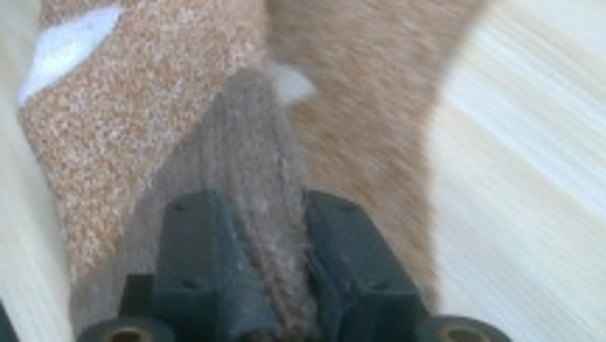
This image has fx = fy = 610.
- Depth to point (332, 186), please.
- About 22.4 cm.
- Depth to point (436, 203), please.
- About 23.1 cm.
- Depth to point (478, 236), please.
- About 22.3 cm.
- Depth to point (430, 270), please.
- About 21.1 cm.
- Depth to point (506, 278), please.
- About 21.4 cm.
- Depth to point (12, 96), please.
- About 28.5 cm.
